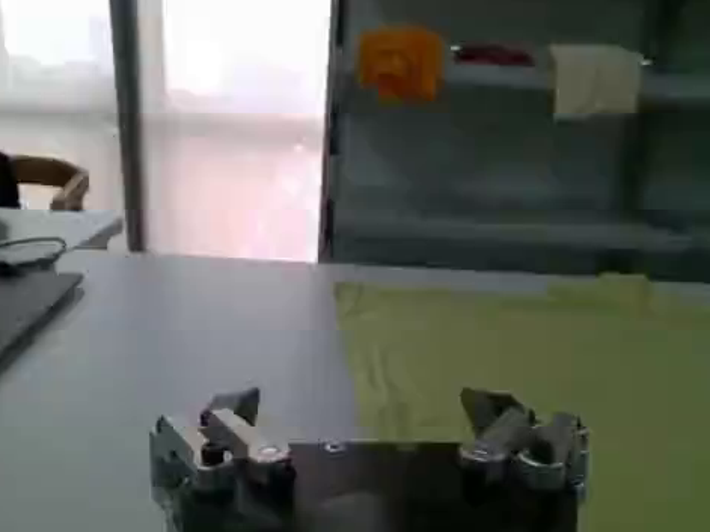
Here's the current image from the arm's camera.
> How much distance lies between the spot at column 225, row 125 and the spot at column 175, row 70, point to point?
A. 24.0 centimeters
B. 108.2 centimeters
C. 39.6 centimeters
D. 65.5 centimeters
A
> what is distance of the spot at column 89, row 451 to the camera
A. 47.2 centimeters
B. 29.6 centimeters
B
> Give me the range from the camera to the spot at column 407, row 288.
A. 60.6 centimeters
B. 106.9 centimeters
A
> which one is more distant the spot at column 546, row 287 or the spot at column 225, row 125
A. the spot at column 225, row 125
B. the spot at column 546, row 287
A
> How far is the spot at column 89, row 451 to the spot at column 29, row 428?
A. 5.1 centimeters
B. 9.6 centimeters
A
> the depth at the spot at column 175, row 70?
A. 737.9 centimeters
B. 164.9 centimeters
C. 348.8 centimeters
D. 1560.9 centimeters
B
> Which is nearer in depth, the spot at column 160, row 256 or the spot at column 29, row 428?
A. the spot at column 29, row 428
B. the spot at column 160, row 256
A
